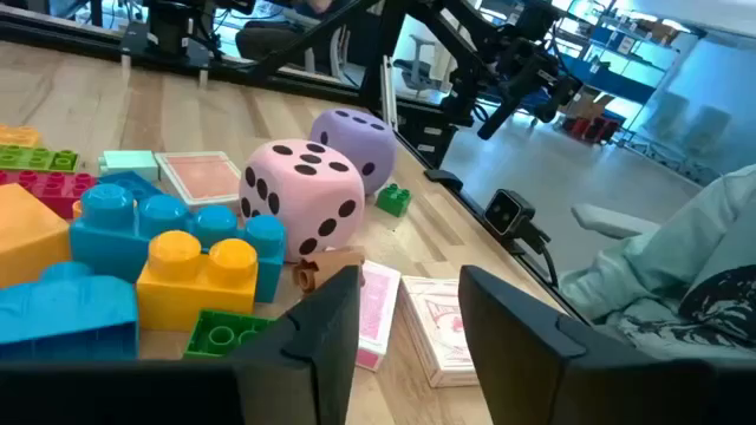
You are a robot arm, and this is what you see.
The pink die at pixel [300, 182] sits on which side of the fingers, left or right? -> Left, I think.
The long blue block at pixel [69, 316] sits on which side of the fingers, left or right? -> Left, I think.
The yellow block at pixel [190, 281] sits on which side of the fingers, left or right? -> Left, I think.
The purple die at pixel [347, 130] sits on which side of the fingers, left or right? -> Left, I think.
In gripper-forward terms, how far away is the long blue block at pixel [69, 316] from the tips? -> About 5.5 centimeters.
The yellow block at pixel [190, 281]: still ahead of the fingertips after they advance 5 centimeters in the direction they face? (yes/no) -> yes
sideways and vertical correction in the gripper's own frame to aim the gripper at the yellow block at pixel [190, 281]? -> To line the gripper up with the yellow block at pixel [190, 281] in its own frame, it should move 11.8 centimeters to the left and 5.3 centimeters down.
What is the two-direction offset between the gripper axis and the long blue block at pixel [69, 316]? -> The gripper should go 15.8 centimeters to the left and 5.1 centimeters down.
